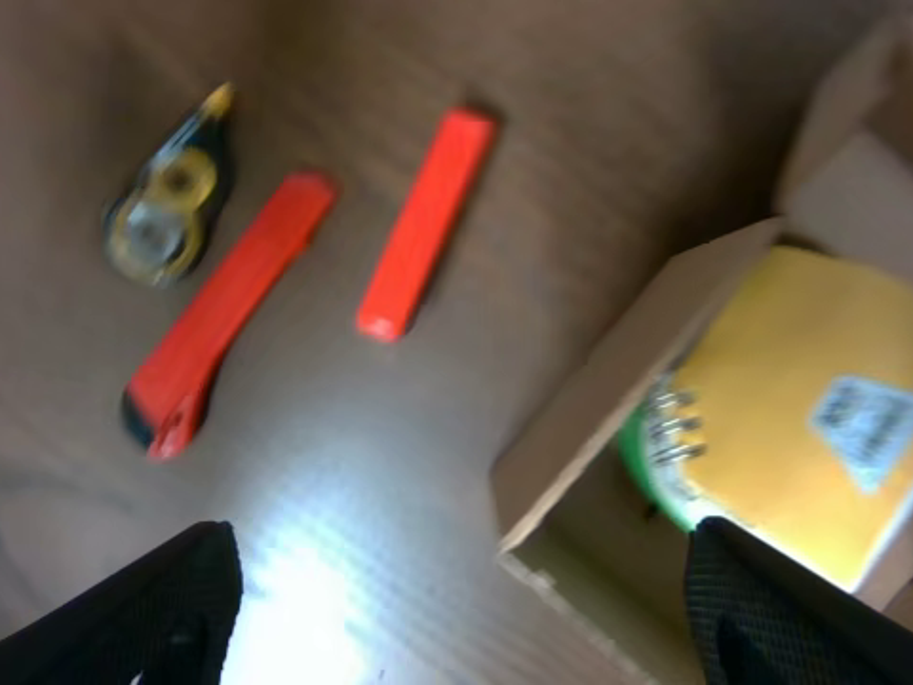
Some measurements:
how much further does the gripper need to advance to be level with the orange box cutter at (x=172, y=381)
about 7 inches
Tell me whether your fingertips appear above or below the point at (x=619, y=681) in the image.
above
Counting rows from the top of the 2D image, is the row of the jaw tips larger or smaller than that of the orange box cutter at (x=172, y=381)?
larger
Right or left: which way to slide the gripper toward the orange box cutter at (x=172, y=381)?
left
